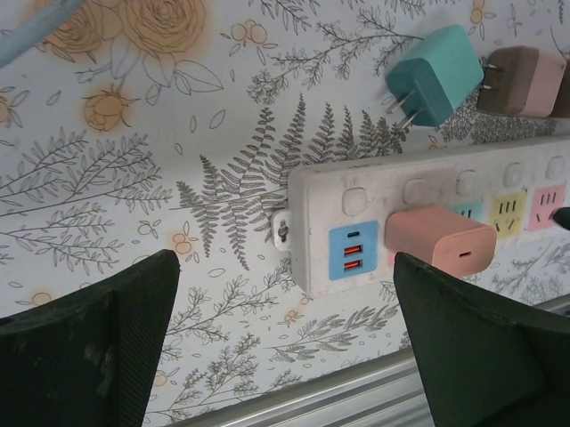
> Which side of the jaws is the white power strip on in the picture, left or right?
right
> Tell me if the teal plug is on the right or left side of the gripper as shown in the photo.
right
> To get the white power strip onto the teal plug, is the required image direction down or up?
up
